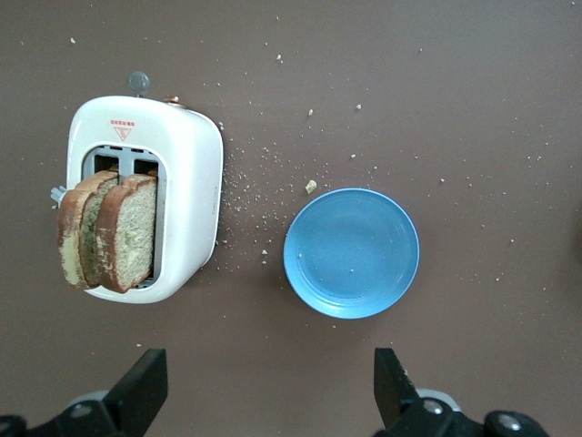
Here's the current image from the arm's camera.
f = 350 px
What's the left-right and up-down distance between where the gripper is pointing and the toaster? 145 millimetres left, 133 millimetres up
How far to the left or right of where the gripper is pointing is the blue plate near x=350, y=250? 95 millimetres right
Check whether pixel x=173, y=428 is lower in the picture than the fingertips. yes
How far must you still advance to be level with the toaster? 197 millimetres
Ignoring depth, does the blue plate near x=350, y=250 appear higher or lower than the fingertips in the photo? higher
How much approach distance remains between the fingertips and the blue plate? 367 millimetres
